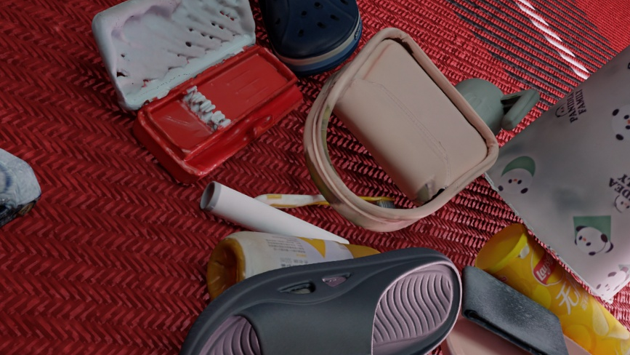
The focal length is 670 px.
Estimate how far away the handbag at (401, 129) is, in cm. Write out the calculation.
Edge pixels: (331, 75), (443, 206)
Actual size parallel to the image plane ≈ 17.8 cm
Size in pixels = √((443 - 331)² + (206 - 75)²) = 172 px
Depth = focal length × actual size / size in pixels = 670 × 17.8 / 172 = 69.3 cm
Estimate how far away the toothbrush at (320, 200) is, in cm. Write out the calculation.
Edge pixels: (257, 199), (393, 199)
Actual size parallel to the image plane ≈ 13.2 cm
Size in pixels = 393 - 257 = 136 px
Depth = focal length × actual size / size in pixels = 670 × 13.2 / 136 = 65.0 cm
